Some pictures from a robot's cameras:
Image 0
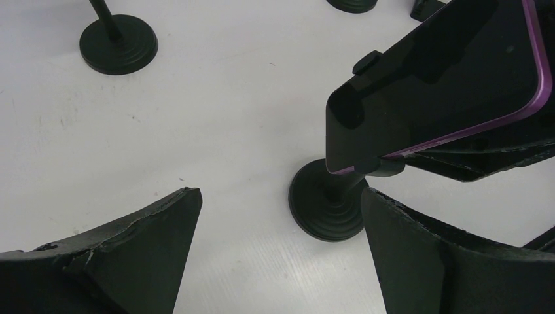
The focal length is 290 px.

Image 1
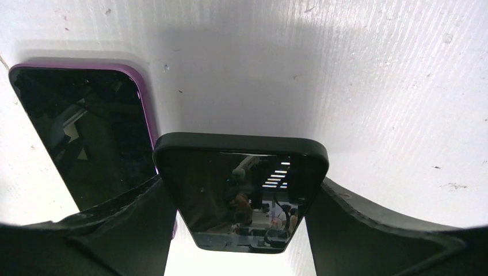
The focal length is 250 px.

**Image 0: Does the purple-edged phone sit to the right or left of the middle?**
right

